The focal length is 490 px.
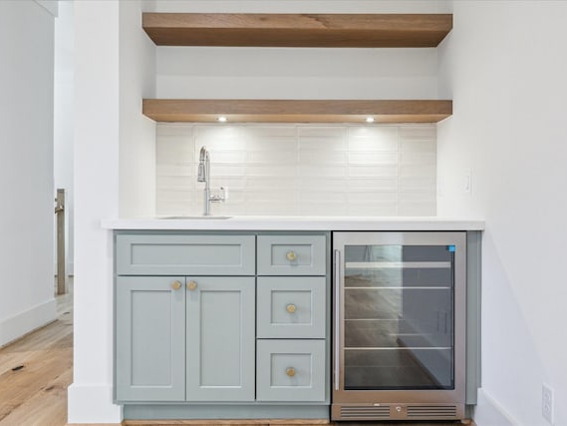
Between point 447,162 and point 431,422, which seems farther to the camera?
point 447,162

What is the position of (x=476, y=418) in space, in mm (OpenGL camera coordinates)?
(833, -884, -2102)

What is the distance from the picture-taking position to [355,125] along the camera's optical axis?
2740 millimetres

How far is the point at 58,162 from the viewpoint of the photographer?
630 centimetres

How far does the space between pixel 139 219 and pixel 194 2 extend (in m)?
1.31

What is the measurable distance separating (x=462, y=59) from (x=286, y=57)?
944mm

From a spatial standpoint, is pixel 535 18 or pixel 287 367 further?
pixel 287 367

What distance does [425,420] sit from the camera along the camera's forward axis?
2.13 metres

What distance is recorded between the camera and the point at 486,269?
204 cm

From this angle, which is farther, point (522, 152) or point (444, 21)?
point (444, 21)

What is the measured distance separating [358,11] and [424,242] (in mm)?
1392

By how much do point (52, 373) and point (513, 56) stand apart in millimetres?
2761

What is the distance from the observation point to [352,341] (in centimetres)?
209

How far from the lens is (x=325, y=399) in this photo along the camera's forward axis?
2087 mm

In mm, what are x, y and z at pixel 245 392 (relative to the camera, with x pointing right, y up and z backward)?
(-160, -758, -2082)

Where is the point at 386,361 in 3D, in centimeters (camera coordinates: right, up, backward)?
(44, -64, -211)

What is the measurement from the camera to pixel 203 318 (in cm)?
208

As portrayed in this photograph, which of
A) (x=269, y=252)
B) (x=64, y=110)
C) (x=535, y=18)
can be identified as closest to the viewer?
(x=535, y=18)

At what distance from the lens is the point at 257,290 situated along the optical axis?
207 cm

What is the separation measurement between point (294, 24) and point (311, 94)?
430mm

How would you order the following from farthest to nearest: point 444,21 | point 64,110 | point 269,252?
point 64,110
point 444,21
point 269,252

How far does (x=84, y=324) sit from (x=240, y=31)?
157 cm

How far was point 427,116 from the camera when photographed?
2.50m
